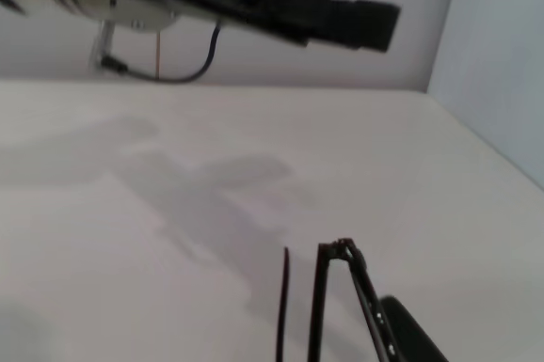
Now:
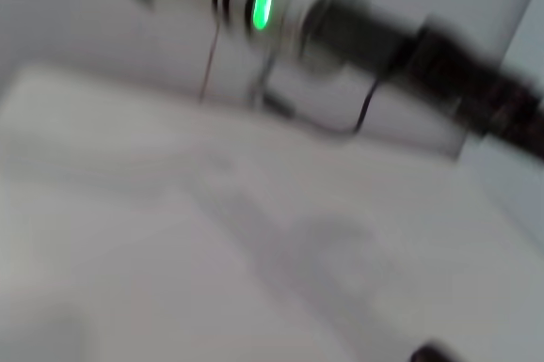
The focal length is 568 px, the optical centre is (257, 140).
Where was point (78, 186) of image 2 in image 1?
[38, 195]
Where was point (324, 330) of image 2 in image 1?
[301, 298]
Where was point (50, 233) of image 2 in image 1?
[11, 251]
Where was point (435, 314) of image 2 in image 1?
[414, 259]
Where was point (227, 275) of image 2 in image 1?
[198, 260]
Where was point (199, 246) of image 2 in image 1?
[167, 235]
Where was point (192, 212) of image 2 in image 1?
[158, 201]
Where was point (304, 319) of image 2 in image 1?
[280, 290]
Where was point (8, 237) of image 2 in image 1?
out of view
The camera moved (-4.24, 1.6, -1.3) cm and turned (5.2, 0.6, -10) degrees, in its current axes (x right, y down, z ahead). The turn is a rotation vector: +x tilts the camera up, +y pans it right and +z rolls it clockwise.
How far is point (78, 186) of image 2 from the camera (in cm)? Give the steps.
Match in image 1: (38, 195)
Lens distortion: small
Without the rotation = (38, 195) rotated by (-5.2, -0.6, 10) degrees = (18, 208)
Parallax in x = 18 - 78 = -60 px
Pixels from centre = 18 - 257 = -239 px
Depth = (focal length * move right - pixels from centre * move ahead) / parallax = (568 * (-4.24) - (-239) * (-1.3)) / (-60) = (-2408.32 - 310.7) / (-60) = -2719.02 / (-60) = 45.3 cm
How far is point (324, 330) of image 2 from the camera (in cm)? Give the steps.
Match in image 1: (301, 298)
Lens distortion: small
Without the rotation = (301, 298) rotated by (-5.2, -0.6, 10) degrees = (263, 360)
Parallax in x = 263 - 324 = -61 px
Pixels from centre = 263 - 257 = 6 px
Depth = (focal length * move right - pixels from centre * move ahead) / parallax = (568 * (-4.24) - 6 * (-1.3)) / (-61) = (-2408.32 - (-7.8)) / (-61) = -2400.52 / (-61) = 39.4 cm
